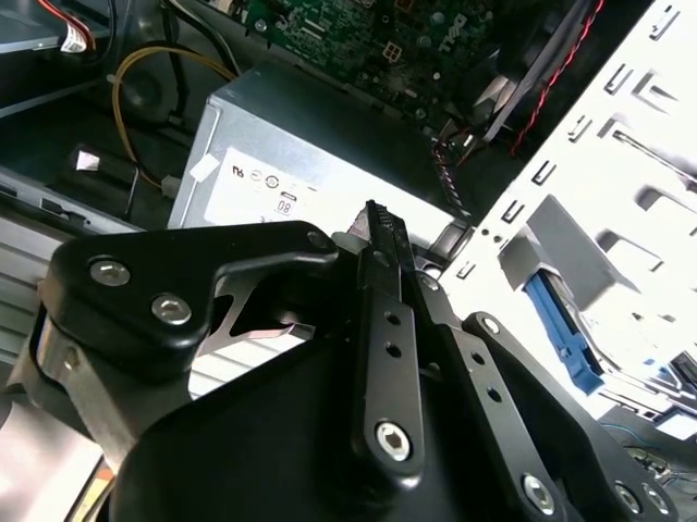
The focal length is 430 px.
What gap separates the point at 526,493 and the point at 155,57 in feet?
1.176

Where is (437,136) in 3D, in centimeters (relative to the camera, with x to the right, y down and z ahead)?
(7.0, -9.4, 33.3)

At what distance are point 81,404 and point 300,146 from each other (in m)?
0.150

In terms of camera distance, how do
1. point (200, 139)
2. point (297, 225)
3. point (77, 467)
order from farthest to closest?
point (77, 467) > point (200, 139) > point (297, 225)

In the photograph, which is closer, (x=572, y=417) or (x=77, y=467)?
(x=572, y=417)

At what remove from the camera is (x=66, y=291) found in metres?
0.068

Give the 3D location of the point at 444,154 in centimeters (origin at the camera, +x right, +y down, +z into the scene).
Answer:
(6.9, -7.3, 30.5)

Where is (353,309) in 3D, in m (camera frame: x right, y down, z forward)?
(0.001, 0.012, 0.099)

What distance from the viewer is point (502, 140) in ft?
0.646

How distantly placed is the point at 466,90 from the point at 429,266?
0.367ft

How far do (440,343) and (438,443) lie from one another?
0.086 feet

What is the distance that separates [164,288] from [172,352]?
0.013 meters

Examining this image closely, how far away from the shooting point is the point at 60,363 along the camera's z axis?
0.249 ft

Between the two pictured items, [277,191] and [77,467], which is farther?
[77,467]

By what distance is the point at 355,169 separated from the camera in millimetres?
205

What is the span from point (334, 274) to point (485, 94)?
0.578 ft

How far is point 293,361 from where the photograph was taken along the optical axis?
3.17 inches

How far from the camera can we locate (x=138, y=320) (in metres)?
0.069

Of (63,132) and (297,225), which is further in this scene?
(63,132)

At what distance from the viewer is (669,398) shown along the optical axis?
0.932 feet

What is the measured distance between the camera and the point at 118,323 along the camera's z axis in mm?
67

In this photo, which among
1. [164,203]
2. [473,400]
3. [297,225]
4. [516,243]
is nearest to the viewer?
[473,400]

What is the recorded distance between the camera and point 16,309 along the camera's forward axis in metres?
0.444
